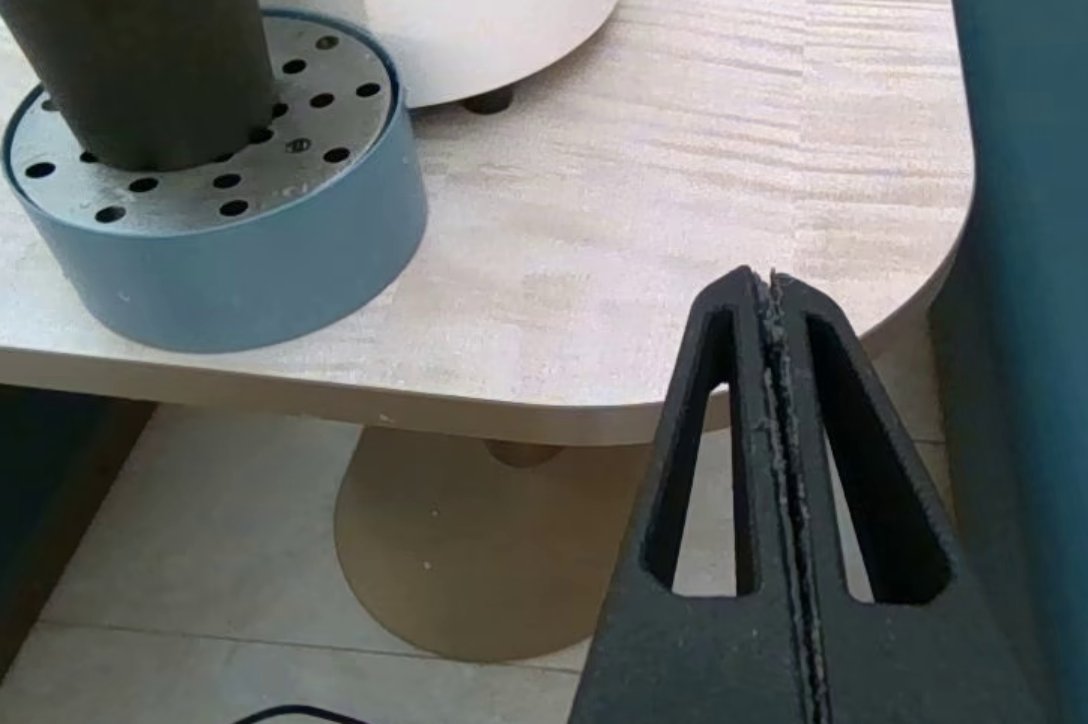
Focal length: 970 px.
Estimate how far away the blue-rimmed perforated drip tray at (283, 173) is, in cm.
28.3
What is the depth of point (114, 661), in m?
0.98
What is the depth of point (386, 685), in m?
0.97
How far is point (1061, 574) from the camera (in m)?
0.65
